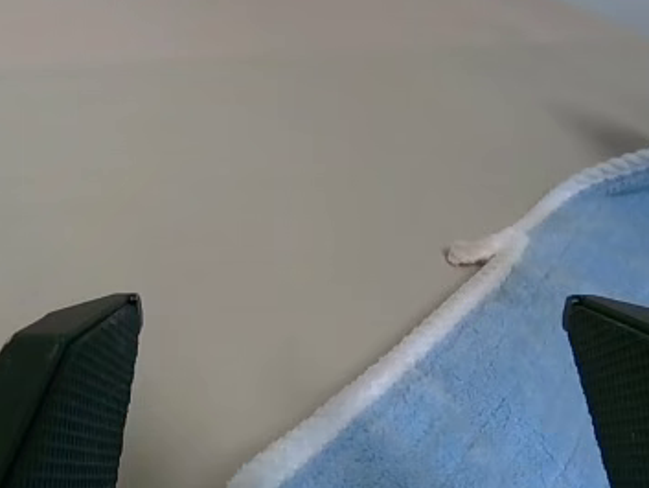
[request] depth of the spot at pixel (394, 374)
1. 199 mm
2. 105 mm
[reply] 1.
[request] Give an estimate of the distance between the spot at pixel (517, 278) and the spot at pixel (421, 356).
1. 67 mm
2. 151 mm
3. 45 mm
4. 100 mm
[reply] 1.
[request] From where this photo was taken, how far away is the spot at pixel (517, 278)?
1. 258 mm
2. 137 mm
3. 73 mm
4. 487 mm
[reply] 1.
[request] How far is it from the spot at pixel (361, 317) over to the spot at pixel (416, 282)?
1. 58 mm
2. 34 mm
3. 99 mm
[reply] 2.
